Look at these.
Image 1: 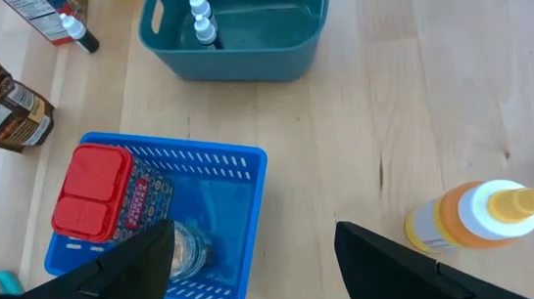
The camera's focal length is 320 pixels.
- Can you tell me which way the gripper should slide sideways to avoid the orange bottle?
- Left
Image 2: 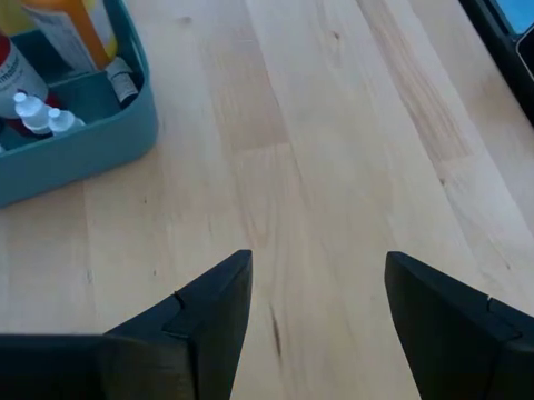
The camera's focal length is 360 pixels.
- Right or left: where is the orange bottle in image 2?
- Left
